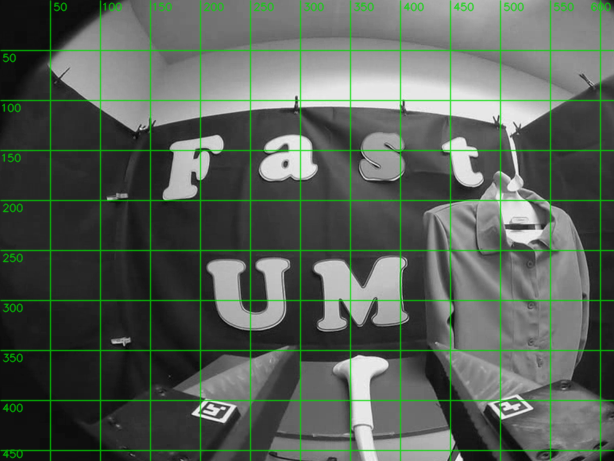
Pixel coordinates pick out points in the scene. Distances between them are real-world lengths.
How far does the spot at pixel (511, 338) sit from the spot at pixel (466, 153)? Around 41.0in.
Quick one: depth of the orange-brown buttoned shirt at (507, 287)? Around 15.3in.
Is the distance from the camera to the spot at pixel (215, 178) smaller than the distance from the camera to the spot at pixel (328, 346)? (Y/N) N.
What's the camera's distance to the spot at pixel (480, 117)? Around 43.4in.
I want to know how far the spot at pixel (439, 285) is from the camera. Around 16.9in.
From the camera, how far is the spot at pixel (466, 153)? Around 41.0in.
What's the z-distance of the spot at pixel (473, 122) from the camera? Around 42.7in.
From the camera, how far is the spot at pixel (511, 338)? Around 14.1in.
